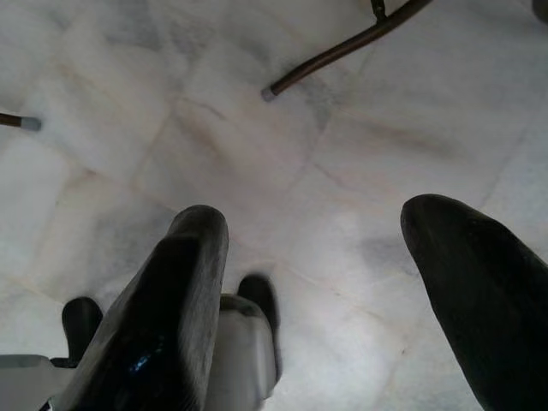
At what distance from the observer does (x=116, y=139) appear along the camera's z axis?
26.45 inches

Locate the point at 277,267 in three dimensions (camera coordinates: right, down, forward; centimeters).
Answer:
(0.5, 12.5, 63.7)

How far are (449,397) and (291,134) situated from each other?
0.56 m

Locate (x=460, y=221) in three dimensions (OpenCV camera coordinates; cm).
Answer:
(4.2, 0.5, 7.7)

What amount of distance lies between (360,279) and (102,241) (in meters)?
0.49

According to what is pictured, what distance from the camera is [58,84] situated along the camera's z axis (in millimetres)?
689

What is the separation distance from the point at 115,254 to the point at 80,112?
291mm

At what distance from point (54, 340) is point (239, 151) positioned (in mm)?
490

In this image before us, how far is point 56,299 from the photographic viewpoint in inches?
25.19

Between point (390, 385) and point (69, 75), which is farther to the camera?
point (69, 75)

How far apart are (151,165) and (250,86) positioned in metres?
0.24

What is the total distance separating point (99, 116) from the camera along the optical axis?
678 mm

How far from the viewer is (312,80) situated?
675mm

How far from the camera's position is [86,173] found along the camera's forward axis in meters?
0.67

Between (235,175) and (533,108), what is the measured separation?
59.8 centimetres

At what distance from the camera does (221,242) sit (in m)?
0.09

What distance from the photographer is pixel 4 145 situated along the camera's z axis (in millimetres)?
676

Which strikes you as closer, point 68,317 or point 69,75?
point 68,317

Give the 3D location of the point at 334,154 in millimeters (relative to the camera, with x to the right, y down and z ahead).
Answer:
(113, -86, 660)

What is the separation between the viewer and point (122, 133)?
2.207 feet
